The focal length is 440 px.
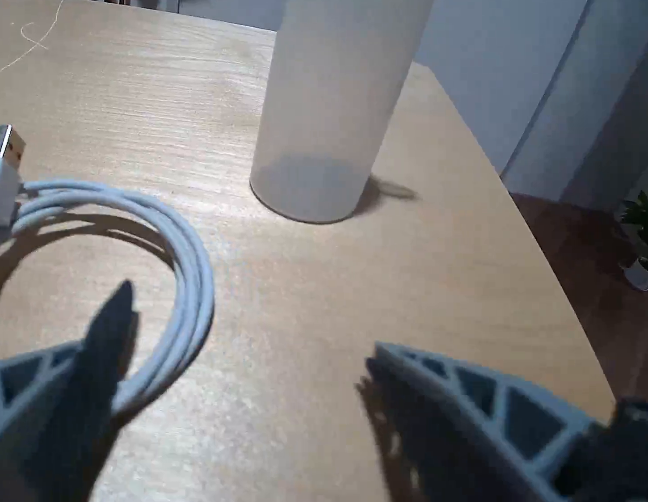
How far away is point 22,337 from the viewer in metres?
0.112

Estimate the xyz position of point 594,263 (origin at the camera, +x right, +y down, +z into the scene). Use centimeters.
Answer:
(106.1, 5.4, 174.1)

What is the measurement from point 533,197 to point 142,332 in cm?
217.5

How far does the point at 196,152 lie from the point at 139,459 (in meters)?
0.146

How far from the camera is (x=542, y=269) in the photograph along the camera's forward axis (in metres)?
0.207

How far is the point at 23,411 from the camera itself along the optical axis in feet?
0.223

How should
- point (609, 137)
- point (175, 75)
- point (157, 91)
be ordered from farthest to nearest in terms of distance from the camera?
1. point (609, 137)
2. point (175, 75)
3. point (157, 91)

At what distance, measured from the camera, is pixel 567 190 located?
202.8 centimetres

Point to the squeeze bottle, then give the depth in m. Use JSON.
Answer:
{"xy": [350, 53], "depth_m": 0.139}

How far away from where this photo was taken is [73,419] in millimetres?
84

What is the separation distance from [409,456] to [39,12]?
41.7cm

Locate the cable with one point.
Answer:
(65, 270)

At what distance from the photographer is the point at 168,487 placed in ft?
0.322

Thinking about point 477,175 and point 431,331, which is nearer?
point 431,331

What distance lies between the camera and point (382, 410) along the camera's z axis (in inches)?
5.15

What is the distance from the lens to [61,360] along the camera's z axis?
8.4 centimetres

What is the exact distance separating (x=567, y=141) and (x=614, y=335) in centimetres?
84.6

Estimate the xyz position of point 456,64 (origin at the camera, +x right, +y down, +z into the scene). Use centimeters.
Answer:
(44.3, -60.4, 142.1)
